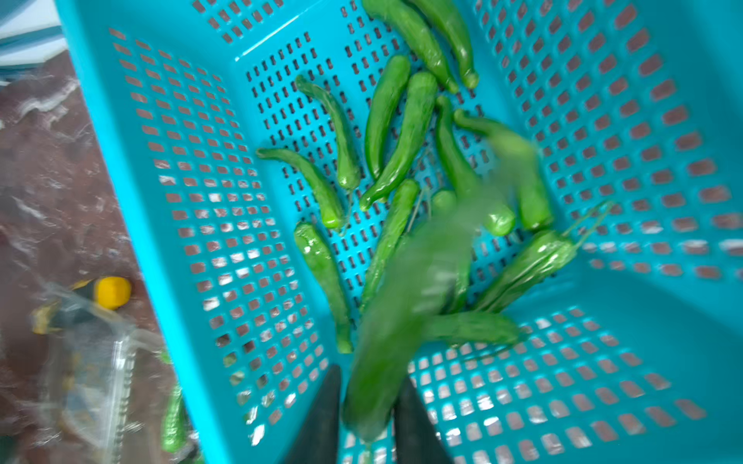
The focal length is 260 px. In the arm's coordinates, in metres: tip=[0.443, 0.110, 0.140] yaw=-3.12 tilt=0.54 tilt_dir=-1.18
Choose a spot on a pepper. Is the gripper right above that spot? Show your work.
Pepper: pixel (422, 86)
Spot straight below the gripper: (398, 302)
Gap right in the picture ≈ 0.020 m
Gap up in the picture ≈ 0.150 m
Picture right, in the arm's axes = (cos(yaw), sin(yaw)) = (cos(-3.12), sin(-3.12)) = (-1.000, -0.022)
Picture up, in the arm's axes = (-sin(yaw), cos(yaw)) = (0.022, -1.000)
Move = gap right · picture right + gap up · picture up = 0.020 · (-1.000, -0.022) + 0.150 · (0.022, -1.000) = (-0.017, -0.150) m
New position = tip + move = (0.443, 0.110) + (-0.017, -0.150) = (0.426, -0.040) m
Distance to move = √((-0.017)² + (-0.150)²) = 0.151 m
Lined up (within 0.02 m)? 0.151 ≥ 0.02, so no
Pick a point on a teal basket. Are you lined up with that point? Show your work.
Teal basket: pixel (612, 79)
Spot straight below the gripper: (398, 302)
Gap right in the picture ≈ 0.107 m
Gap up in the picture ≈ 0.117 m
Picture right, in the arm's axes = (cos(yaw), sin(yaw)) = (cos(-3.12), sin(-3.12)) = (-1.000, -0.022)
Picture up, in the arm's axes = (-sin(yaw), cos(yaw)) = (0.022, -1.000)
Move = gap right · picture right + gap up · picture up = 0.107 · (-1.000, -0.022) + 0.117 · (0.022, -1.000) = (-0.104, -0.119) m
New position = tip + move = (0.443, 0.110) + (-0.104, -0.119) = (0.339, -0.009) m
Distance to move = √((-0.104)² + (-0.119)²) = 0.158 m
Lined up (within 0.02 m)? 0.158 ≥ 0.02, so no
